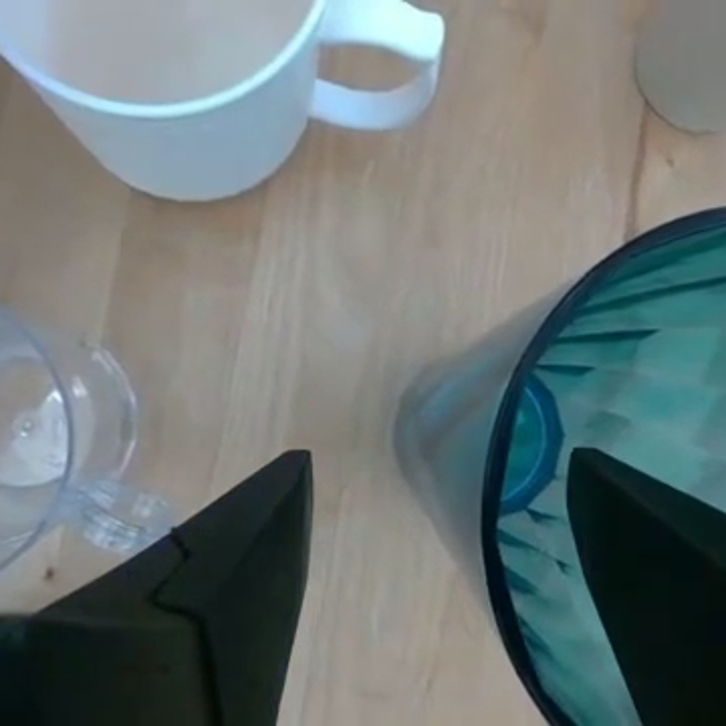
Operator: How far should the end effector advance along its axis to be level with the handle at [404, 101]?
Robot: I'd say 11.8 cm.
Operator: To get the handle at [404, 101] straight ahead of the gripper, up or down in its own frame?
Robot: Go up.
